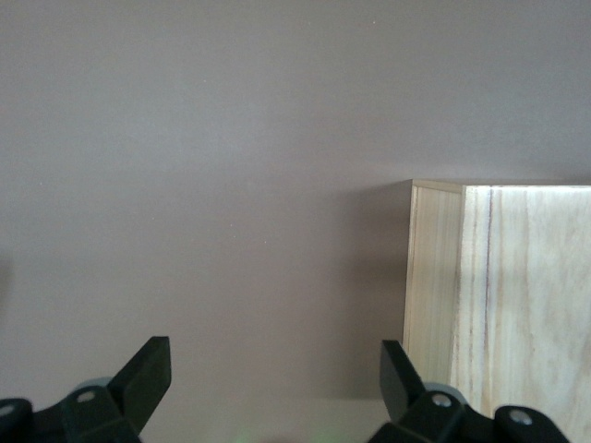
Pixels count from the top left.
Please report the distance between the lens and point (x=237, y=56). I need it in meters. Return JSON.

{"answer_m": 0.580}

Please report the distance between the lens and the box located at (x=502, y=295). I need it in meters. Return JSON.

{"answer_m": 0.412}

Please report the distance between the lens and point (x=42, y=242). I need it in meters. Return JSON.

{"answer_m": 0.635}

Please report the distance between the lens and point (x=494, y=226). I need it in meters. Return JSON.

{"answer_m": 0.400}

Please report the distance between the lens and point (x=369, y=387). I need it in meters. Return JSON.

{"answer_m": 0.658}

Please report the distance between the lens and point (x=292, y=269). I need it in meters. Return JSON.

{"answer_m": 0.630}

